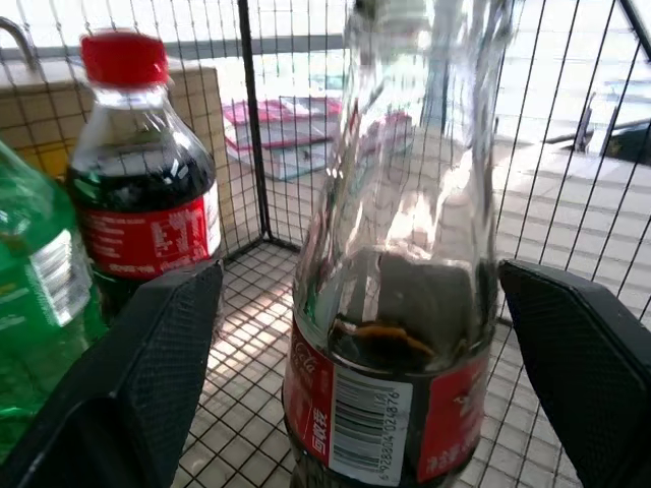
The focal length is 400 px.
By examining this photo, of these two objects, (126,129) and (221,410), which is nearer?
(126,129)

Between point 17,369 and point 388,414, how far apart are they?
0.127 meters

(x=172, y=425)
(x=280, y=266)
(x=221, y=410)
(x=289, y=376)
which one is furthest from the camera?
(x=280, y=266)

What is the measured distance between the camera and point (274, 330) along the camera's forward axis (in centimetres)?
26.8

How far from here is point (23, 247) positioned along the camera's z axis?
0.124m

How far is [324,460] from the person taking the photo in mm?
95

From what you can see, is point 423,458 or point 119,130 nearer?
point 423,458

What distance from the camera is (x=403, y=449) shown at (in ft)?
0.287

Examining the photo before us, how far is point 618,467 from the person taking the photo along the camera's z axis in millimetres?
62

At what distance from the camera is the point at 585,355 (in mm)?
68

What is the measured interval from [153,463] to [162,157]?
0.407 feet

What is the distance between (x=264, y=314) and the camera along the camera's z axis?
281 millimetres

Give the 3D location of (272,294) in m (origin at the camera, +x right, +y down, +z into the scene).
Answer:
(-0.039, 0.037, 0.302)

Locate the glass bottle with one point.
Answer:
(392,305)

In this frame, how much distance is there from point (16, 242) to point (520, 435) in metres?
0.231

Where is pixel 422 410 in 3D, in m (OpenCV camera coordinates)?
(0.021, 0.035, 0.084)

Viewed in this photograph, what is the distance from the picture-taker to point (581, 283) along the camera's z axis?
78mm

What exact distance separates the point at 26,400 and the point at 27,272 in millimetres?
50
